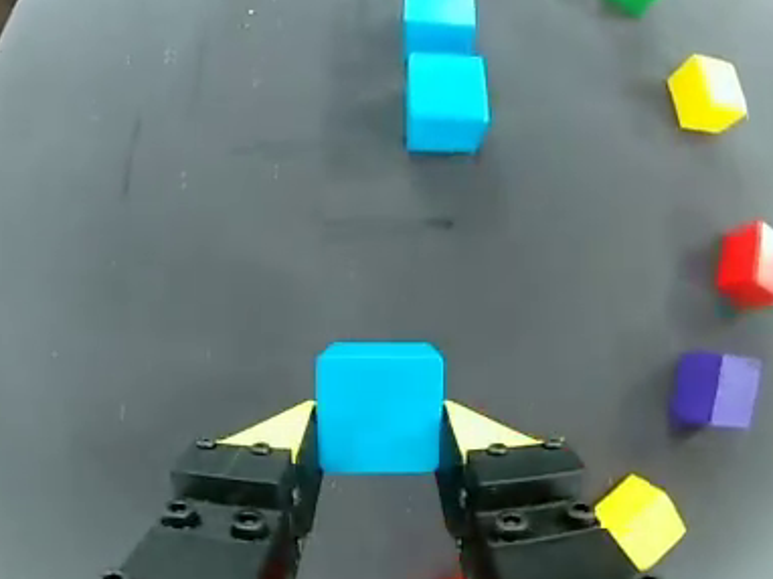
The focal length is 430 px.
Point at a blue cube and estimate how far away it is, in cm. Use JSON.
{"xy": [379, 389], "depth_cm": 9.5}
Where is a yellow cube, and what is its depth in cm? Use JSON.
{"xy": [638, 515], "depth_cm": 12.0}
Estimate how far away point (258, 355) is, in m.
0.16
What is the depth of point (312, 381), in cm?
16.3
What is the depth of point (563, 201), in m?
0.17
